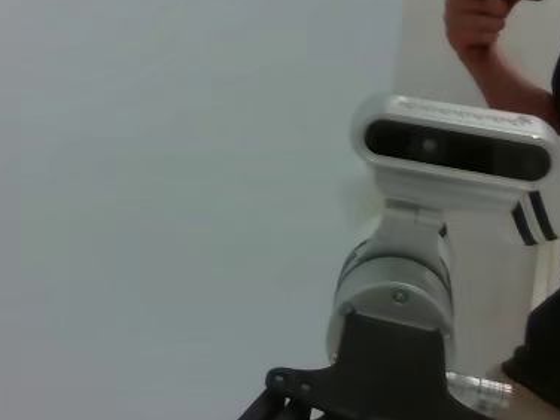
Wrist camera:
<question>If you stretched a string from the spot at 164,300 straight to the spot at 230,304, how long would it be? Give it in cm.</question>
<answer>Somewhere around 6cm.</answer>
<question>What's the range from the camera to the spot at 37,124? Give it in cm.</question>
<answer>About 81cm.</answer>
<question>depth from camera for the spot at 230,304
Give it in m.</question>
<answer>I'd estimate 0.81m.</answer>
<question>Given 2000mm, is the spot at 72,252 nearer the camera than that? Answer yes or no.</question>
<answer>yes</answer>
